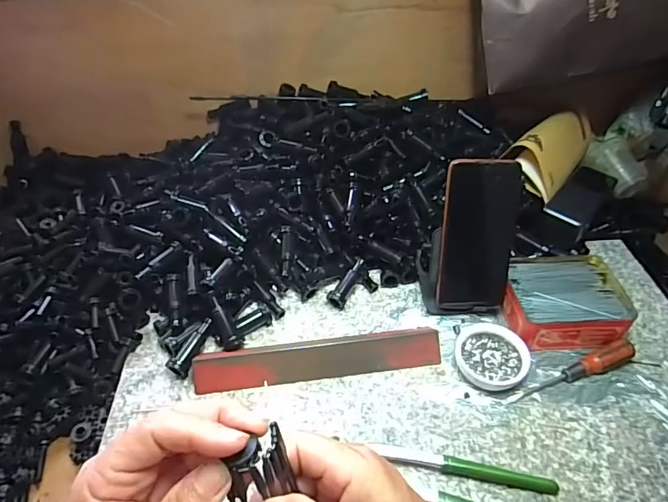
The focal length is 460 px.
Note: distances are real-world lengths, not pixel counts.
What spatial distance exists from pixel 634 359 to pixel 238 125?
59.7 cm

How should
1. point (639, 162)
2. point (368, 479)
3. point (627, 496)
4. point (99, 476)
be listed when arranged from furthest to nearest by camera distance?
point (639, 162) > point (627, 496) > point (368, 479) > point (99, 476)

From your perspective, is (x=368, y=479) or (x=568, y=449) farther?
(x=568, y=449)

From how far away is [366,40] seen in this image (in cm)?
69.0

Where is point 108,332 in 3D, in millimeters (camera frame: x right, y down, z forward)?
(-256, 92, 521)

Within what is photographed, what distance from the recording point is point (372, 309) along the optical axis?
1.842 feet

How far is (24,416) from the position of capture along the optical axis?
18.44 inches

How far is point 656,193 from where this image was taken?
748 mm

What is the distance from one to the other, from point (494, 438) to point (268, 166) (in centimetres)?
42.4

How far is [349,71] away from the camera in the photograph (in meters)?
0.711

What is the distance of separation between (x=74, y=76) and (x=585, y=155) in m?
0.825

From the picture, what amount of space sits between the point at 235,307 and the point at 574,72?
532 mm

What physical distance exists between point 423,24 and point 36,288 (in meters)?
0.628

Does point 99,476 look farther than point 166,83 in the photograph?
No

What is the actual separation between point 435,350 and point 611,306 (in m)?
0.205

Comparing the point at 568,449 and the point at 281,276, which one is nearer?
the point at 568,449

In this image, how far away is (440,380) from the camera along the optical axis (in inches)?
19.23

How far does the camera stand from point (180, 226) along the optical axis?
56.9 cm

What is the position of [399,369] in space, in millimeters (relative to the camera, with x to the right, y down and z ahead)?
(71, 128, 500)

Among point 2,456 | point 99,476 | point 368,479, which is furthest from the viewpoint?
point 2,456

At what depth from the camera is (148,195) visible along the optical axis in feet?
2.043

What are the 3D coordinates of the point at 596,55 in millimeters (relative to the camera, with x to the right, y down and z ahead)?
(342, -254, 598)

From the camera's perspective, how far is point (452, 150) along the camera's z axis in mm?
667
